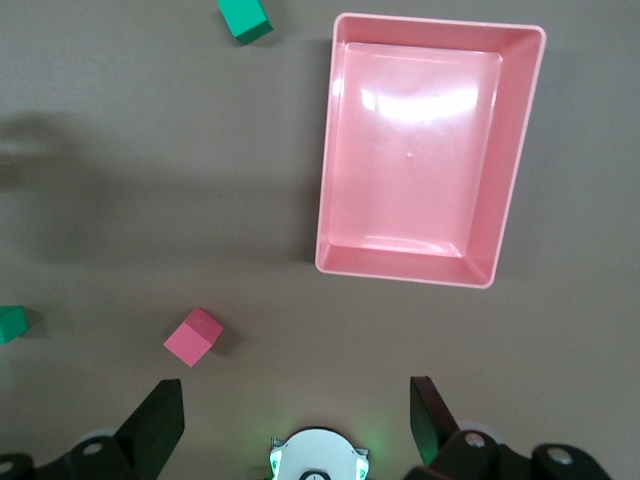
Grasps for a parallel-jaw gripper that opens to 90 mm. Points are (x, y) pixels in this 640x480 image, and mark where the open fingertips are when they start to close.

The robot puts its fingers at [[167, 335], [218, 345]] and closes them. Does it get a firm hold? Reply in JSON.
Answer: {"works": true}

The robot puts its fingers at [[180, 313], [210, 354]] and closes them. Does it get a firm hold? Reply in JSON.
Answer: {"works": true}

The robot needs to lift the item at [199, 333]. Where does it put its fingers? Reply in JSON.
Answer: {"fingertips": [[176, 320], [212, 350]]}

